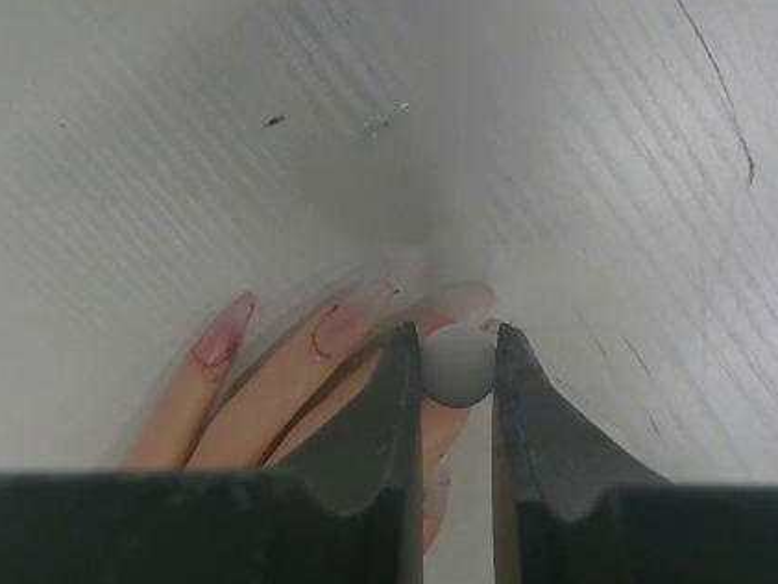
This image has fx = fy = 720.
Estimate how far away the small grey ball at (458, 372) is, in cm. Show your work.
True size: about 1.5 cm
Edge pixels: (458, 326), (458, 407)
Size in pixels = 407 - 326 = 81 px
Depth = focal length * true size / size in pixels = 720 * 1.5 / 81 = 13.3 cm
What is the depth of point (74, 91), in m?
0.16
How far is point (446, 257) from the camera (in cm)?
17.3
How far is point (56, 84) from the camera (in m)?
0.16
